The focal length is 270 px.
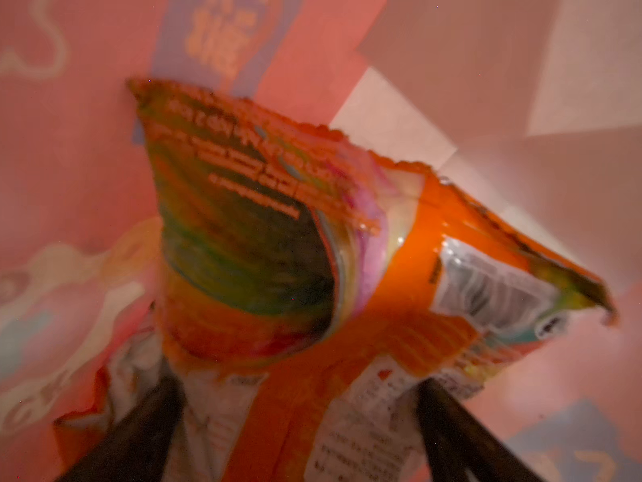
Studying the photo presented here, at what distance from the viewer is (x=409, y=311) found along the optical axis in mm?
76

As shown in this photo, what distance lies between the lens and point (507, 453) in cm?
6.8

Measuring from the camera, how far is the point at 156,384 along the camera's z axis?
8.0cm

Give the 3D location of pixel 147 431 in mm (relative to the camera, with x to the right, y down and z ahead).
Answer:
(-47, 48, 70)

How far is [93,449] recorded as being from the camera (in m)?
0.06

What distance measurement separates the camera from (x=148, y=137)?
5.9cm

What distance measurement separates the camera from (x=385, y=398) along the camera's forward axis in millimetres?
81

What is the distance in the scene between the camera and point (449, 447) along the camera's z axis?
0.08 metres

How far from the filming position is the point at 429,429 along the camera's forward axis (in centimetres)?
8.8

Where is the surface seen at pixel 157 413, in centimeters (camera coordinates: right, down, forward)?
(-4.7, 4.6, 7.5)

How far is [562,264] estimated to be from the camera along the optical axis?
7.3 centimetres
